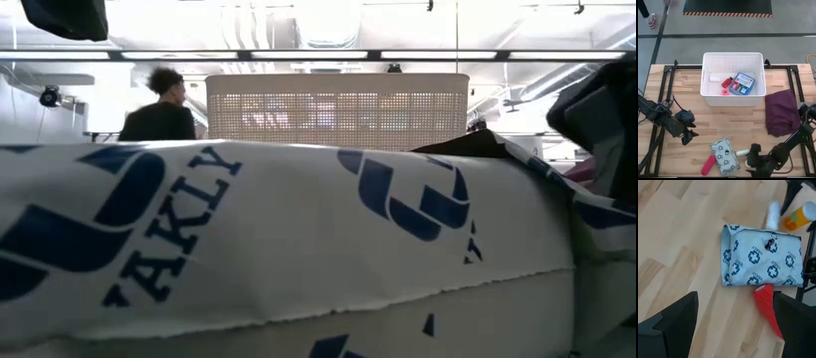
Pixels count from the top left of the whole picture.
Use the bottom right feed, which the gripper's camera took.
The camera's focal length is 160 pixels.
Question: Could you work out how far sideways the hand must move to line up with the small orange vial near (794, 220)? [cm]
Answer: right: 17.2 centimetres

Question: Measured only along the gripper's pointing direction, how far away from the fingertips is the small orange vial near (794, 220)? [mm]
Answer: 324 millimetres

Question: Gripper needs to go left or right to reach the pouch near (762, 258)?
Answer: right

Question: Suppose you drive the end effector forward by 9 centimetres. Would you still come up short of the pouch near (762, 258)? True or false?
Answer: true

